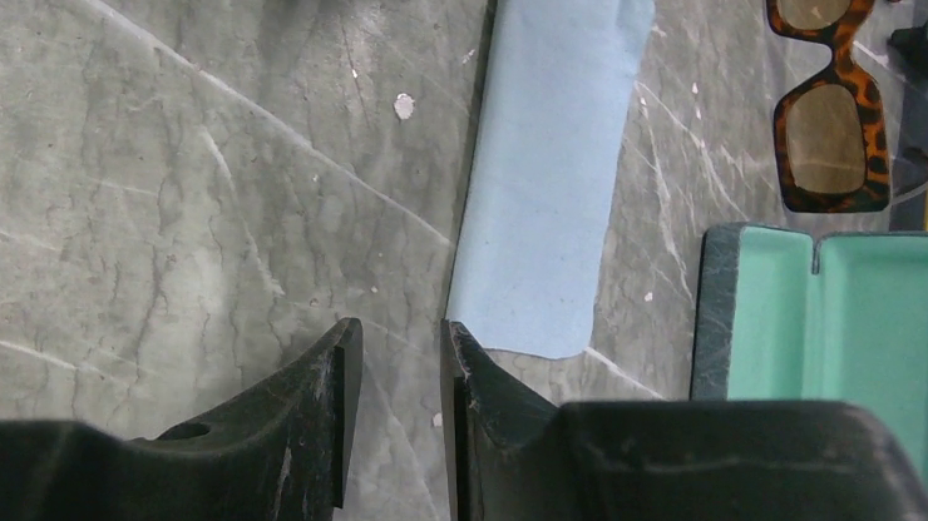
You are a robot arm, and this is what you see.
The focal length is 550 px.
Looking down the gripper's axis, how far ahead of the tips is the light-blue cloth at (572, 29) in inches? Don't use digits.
Four inches
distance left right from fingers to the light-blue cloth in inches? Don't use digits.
Two inches right
